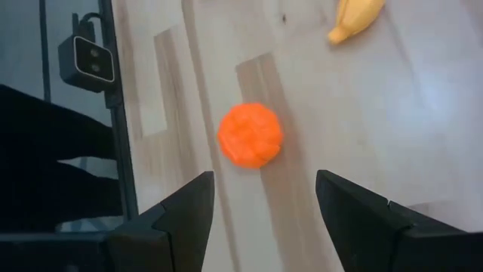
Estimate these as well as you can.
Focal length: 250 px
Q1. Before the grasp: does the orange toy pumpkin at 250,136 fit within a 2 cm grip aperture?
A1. Nope.

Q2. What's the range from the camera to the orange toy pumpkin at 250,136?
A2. 183 mm.

